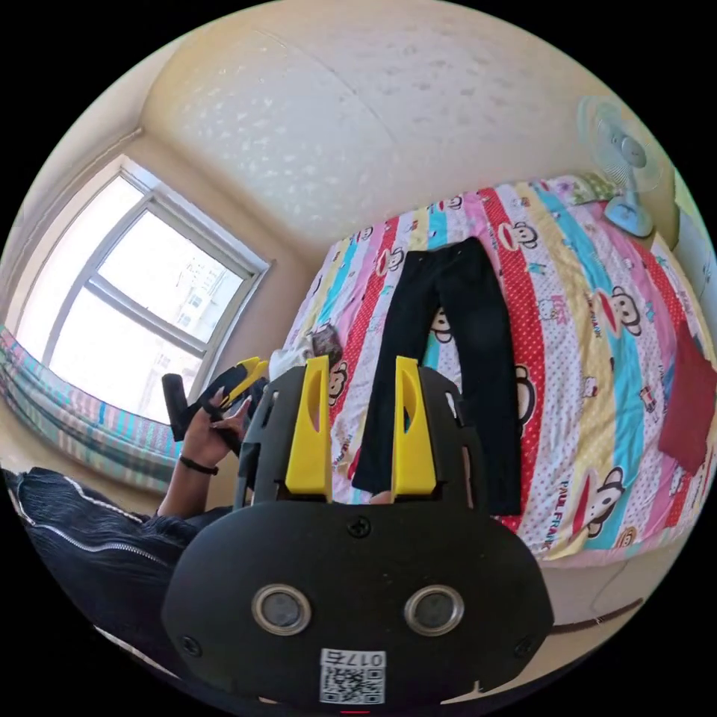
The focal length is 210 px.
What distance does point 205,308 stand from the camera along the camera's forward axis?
54.83 inches

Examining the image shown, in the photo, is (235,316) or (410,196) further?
(235,316)

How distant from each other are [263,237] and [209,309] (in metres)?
0.757

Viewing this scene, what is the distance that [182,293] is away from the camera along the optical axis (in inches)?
48.85

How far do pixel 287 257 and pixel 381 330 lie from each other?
4.608ft

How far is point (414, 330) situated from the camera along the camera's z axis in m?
0.679

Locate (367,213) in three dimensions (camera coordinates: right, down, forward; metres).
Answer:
(0.086, -1.060, 1.217)

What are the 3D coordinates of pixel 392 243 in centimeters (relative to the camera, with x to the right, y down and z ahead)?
(20.9, -69.4, 105.3)

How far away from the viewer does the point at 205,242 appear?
130.2cm

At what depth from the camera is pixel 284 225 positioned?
1.463m

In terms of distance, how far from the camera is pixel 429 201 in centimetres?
100.1

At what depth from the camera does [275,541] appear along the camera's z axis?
4.0 cm

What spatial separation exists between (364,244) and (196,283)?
1.349 metres

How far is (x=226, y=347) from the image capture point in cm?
132.3

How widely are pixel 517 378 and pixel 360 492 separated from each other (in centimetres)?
53.8

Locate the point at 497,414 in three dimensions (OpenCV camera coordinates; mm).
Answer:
(346, 114, 433)

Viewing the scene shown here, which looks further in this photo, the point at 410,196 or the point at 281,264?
the point at 281,264

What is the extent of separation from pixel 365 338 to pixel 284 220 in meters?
1.368

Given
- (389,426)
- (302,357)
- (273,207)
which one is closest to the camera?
(389,426)

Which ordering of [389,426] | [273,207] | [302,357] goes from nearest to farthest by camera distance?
1. [389,426]
2. [302,357]
3. [273,207]

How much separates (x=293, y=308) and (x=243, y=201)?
1046mm

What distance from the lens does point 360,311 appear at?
0.954 metres

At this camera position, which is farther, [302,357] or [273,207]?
[273,207]
